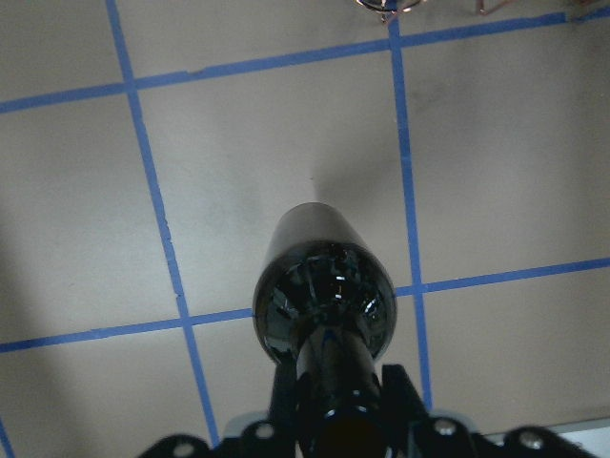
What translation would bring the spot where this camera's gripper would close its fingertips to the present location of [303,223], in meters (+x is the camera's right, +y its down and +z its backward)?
(-0.016, -0.062, -0.140)

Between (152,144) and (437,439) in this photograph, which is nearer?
(437,439)

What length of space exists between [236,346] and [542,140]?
370mm

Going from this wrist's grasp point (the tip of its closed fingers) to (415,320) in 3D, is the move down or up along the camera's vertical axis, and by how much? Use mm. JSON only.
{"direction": "down", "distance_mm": 39}

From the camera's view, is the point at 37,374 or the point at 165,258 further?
the point at 37,374

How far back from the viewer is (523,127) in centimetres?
41.4

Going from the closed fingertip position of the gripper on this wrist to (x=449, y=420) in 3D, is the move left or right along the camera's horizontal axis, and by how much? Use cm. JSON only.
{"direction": "right", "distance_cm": 2.5}

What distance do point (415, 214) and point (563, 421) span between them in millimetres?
307

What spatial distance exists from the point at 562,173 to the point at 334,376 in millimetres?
382

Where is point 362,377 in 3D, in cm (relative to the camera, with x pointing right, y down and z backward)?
(1.7, 4.9, -14.4)

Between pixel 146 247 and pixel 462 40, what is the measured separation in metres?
0.358

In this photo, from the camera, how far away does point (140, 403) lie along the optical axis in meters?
0.490

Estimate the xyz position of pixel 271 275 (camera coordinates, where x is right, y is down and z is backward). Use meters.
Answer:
(-0.020, 0.025, -0.223)

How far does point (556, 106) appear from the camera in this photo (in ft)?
1.342

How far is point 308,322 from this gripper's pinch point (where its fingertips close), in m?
0.038

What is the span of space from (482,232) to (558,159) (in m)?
0.098

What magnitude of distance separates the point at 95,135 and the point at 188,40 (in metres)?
0.125

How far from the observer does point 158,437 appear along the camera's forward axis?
0.502 meters

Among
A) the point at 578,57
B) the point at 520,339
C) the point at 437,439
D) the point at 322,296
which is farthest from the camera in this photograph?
the point at 520,339

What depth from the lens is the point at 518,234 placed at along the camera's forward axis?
442 mm

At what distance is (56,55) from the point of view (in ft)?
1.298

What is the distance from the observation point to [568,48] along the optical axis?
39.5 centimetres

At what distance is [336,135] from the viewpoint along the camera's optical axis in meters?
0.415

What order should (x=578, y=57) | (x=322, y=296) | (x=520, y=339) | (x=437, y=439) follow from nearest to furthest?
(x=437, y=439), (x=322, y=296), (x=578, y=57), (x=520, y=339)

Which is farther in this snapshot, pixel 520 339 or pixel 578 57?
pixel 520 339

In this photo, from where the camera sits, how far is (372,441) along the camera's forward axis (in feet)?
0.424

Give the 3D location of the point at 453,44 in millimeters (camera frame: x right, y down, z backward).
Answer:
(128, -163, -394)
